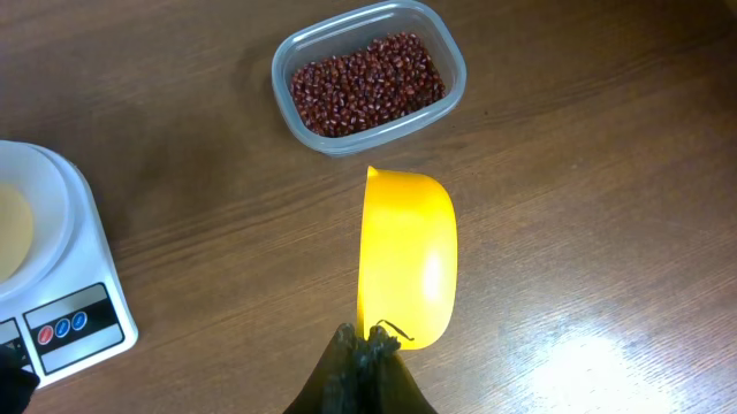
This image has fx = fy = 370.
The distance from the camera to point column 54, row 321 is 31.2 centimeters.
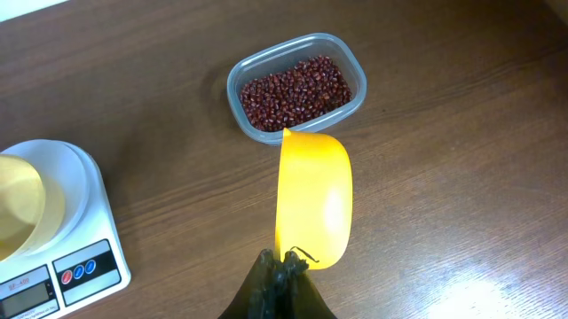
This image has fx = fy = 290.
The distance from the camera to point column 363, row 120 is 40.8 centimeters.
